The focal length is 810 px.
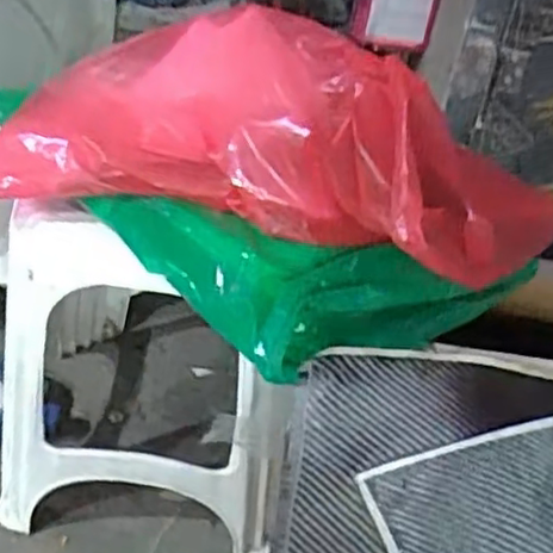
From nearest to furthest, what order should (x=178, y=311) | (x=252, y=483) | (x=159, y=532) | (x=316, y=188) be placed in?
(x=316, y=188) < (x=252, y=483) < (x=159, y=532) < (x=178, y=311)

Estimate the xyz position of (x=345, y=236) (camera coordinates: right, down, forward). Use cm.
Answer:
(6.3, -3.7, 74.6)

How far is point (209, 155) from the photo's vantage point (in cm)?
76.0

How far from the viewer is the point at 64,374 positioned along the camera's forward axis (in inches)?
47.28

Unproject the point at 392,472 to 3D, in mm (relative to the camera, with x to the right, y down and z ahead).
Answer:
(85, 144, 600)

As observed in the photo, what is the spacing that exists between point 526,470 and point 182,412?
2.127 ft

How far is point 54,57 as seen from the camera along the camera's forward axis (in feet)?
3.515

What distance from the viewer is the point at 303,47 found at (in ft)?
2.588

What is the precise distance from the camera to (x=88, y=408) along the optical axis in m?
1.164

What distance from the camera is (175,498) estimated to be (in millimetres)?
1052

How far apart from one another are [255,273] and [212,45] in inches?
11.16

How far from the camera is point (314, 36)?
77.5cm

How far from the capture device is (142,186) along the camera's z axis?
0.742 meters

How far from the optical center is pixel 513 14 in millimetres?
1012

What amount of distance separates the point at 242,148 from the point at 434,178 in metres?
0.176

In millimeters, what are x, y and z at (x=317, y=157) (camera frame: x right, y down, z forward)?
(36, -103, 704)

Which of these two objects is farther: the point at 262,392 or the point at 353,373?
the point at 262,392

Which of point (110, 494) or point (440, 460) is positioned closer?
point (440, 460)

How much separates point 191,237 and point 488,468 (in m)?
0.316

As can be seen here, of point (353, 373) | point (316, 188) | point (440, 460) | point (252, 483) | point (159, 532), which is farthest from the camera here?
point (159, 532)

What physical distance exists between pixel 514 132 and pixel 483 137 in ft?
0.140

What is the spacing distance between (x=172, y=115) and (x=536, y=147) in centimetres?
58.5

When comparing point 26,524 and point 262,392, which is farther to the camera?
point 26,524
